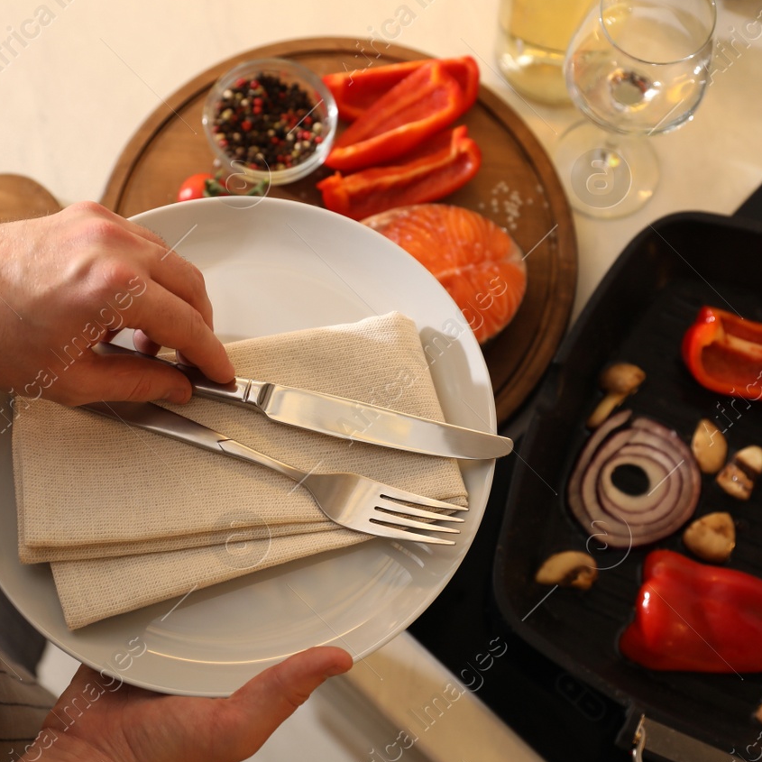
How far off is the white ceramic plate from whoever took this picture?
The depth is 50.4 cm.

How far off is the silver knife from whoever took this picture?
The depth is 51.2 cm.

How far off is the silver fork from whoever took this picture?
The depth is 50.0 cm.

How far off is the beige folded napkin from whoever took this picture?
The depth is 49.4 cm.

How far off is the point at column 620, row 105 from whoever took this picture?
The depth is 64.8 cm.

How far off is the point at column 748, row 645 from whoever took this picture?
The depth is 58.9 cm.

